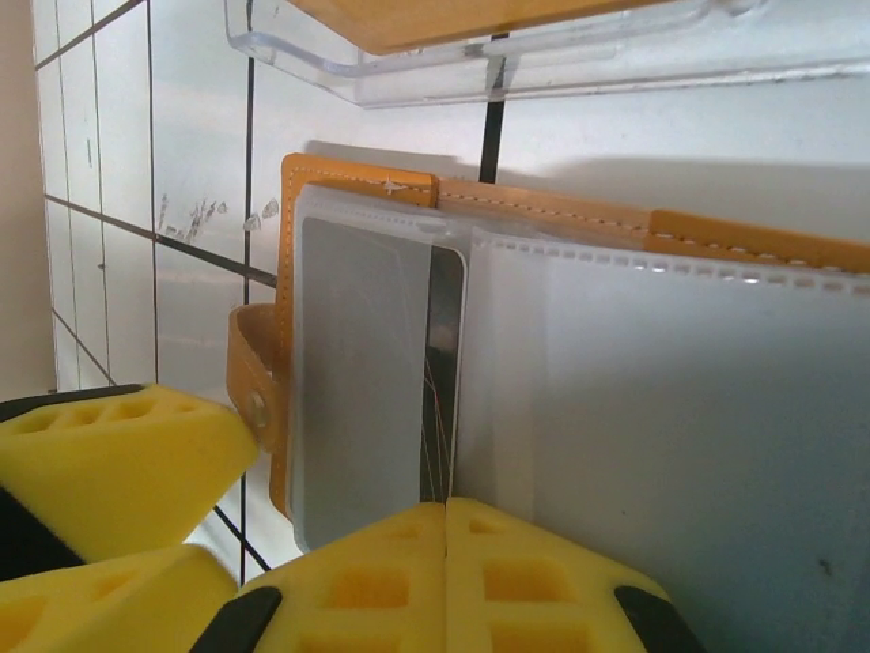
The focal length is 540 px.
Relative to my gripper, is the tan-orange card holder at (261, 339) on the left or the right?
Left.
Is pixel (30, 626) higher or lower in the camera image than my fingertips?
Lower.
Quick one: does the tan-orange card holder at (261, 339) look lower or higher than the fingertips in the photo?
Higher.
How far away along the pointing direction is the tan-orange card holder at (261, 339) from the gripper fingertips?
2.2 in.
